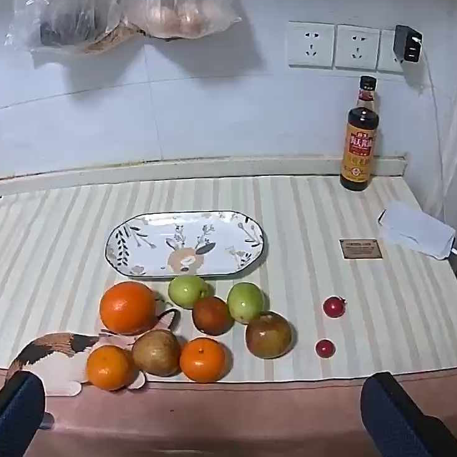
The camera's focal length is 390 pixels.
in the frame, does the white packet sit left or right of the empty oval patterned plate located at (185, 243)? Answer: right
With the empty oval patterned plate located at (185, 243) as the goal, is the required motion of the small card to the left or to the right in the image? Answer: left
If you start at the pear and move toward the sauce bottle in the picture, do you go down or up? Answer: up
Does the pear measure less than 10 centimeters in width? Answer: yes
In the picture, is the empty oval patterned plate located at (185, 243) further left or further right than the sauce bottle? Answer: left
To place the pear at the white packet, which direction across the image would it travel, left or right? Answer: right
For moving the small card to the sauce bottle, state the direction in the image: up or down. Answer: up
